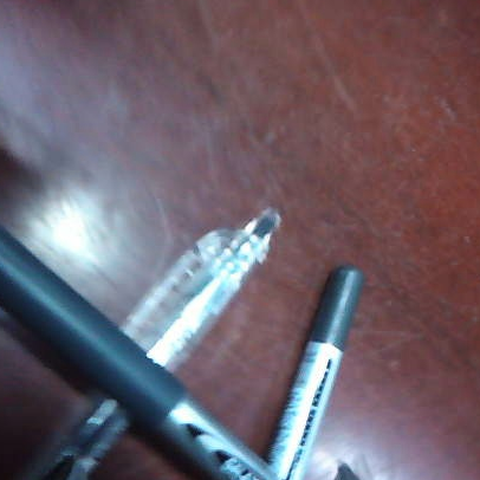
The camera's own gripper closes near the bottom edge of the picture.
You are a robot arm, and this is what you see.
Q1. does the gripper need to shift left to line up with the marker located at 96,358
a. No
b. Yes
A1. b.

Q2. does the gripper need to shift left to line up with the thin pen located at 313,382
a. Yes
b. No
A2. b.

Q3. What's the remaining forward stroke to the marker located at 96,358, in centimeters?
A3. 1.4 cm

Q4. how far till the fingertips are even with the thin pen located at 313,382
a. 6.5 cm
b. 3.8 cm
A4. b.

